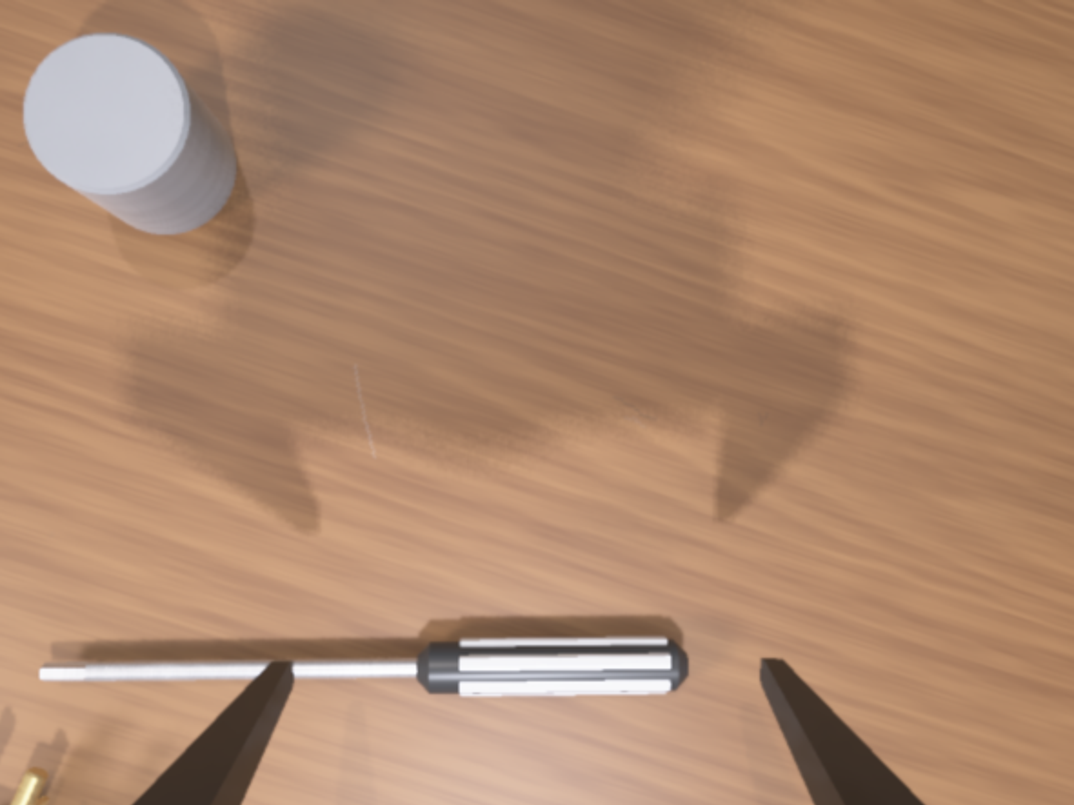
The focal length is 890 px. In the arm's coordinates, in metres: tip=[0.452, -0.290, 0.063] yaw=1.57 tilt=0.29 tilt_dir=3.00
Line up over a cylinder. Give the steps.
Cylinder: at (129, 133)
Where the gripper would land: (519, 623)
Error right in the image ≈ -0.079 m
Error up in the image ≈ 0.105 m
Image right, in the arm's axes = (cos(yaw), sin(yaw)) = (cos(1.57), sin(1.57)) = (0.001, 1.000)
Image up, in the arm's axes = (-sin(yaw), cos(yaw)) = (-1.000, 0.001)
Move = error right * image right + error up * image up = -0.079 * (0.001, 1.000) + 0.105 * (-1.000, 0.001) = (-0.105, -0.079) m
New position = tip + move = (0.452, -0.290) + (-0.105, -0.079) = (0.347, -0.369) m
Distance to move = sqrt((-0.105)^2 + (-0.079)^2) = 0.131 m
Lined up already (within 0.02 m)? 0.131 >= 0.02, so no
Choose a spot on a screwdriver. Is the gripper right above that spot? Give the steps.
Screwdriver: at (449, 667)
Where the gripper would land: (519, 623)
Error right in the image ≈ -0.016 m
Error up in the image ≈ -0.008 m
Image right, in the arm's axes = (cos(yaw), sin(yaw)) = (cos(1.57), sin(1.57)) = (0.001, 1.000)
Image up, in the arm's axes = (-sin(yaw), cos(yaw)) = (-1.000, 0.001)
Move = error right * image right + error up * image up = -0.016 * (0.001, 1.000) + (-0.008) * (-1.000, 0.001) = (0.008, -0.016) m
New position = tip + move = (0.452, -0.290) + (0.008, -0.016) = (0.460, -0.306) m
Distance to move = sqrt(0.008^2 + (-0.016)^2) = 0.018 m
Lined up (within 0.02 m)? 0.018 < 0.02, so yes
